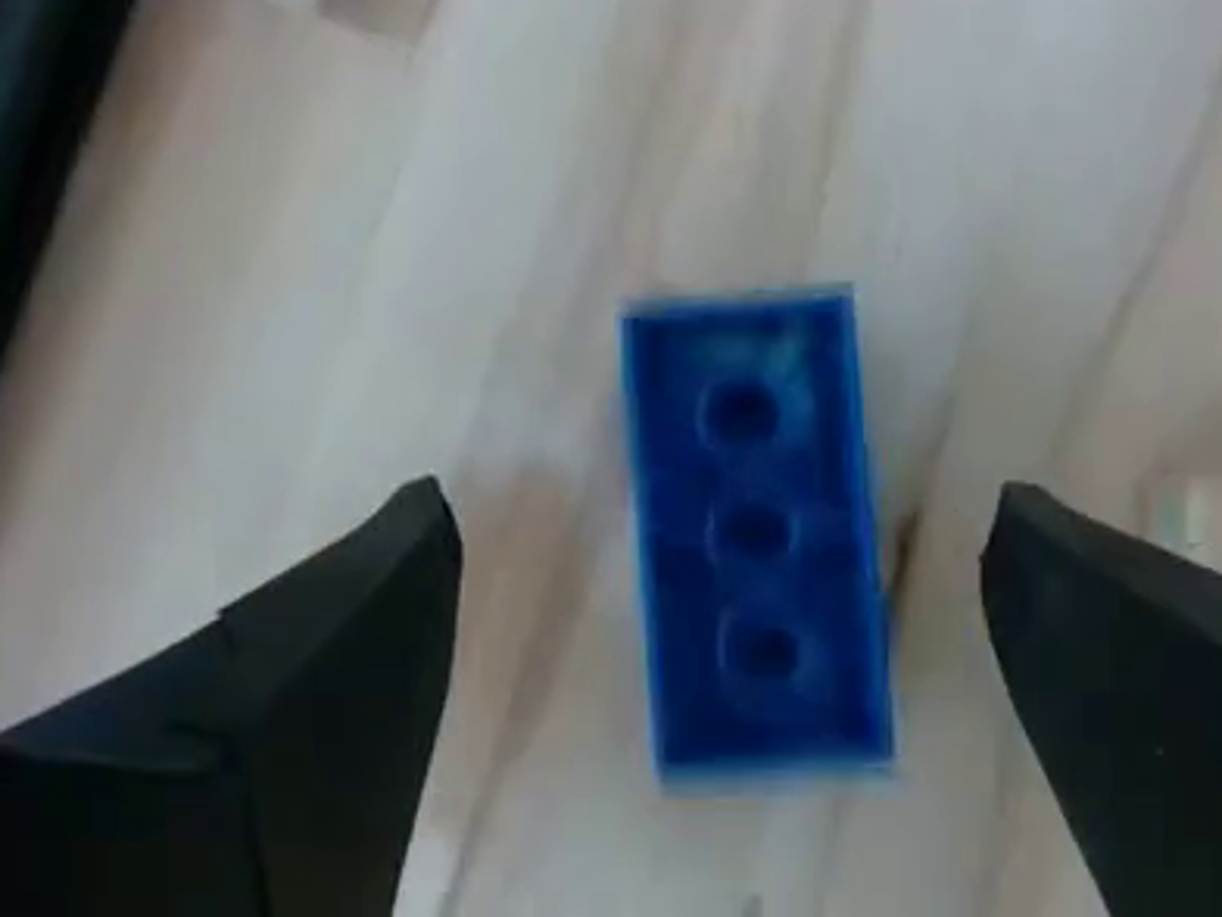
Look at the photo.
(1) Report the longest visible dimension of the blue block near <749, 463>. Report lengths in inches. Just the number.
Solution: 2.5
